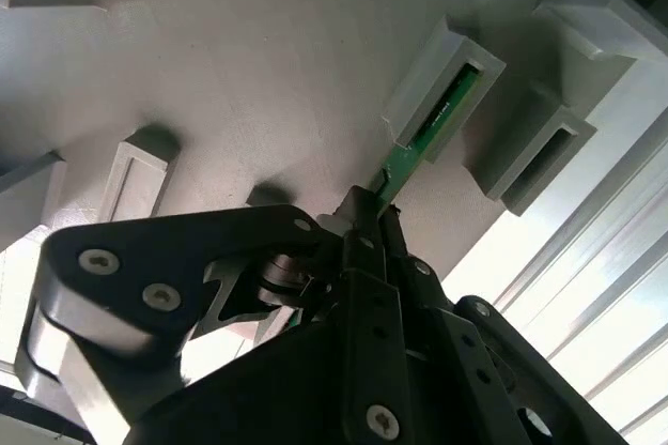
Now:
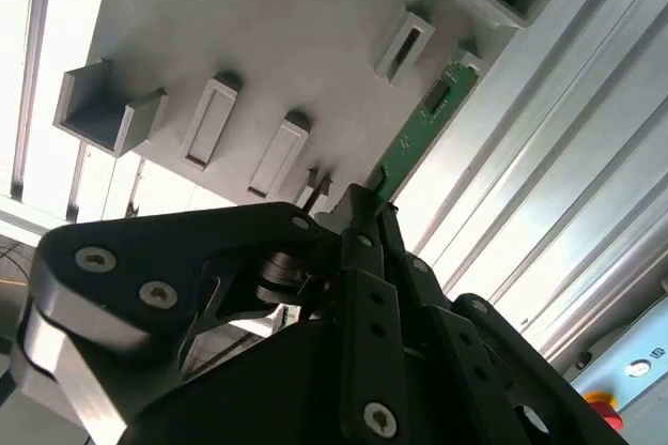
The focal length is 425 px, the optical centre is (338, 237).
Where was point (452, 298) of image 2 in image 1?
hidden
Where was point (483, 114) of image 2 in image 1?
[559, 187]
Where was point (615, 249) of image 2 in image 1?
out of view
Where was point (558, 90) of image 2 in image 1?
out of view
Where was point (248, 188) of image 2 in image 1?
hidden
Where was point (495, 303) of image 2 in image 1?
hidden
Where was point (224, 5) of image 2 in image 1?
[140, 21]
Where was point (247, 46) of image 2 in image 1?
[182, 87]
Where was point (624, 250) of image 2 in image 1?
out of view
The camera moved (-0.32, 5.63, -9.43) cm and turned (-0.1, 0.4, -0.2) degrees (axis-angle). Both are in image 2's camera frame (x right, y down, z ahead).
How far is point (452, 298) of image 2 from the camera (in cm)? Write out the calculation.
In image 1: hidden, so can't triangulate
Depth ~ 33.7 cm
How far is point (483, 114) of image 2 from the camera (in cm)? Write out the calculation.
In image 1: (559, 187)
Lens distortion: small
Corrected for the turn = (559, 187) rotated by (0.1, -0.4, 0.2) degrees = (555, 187)
Shift in y = 187 - 114 = 73 px
Pixels from centre = 187 - 237 = -50 px
Depth = (focal length * move down - pixels from centre * move ahead) / shift = (425 * 5.63 - (-50) * (-9.43)) / 73 = (2392.75 - 471.5) / 73 = 1921.25 / 73 = 26.3 cm
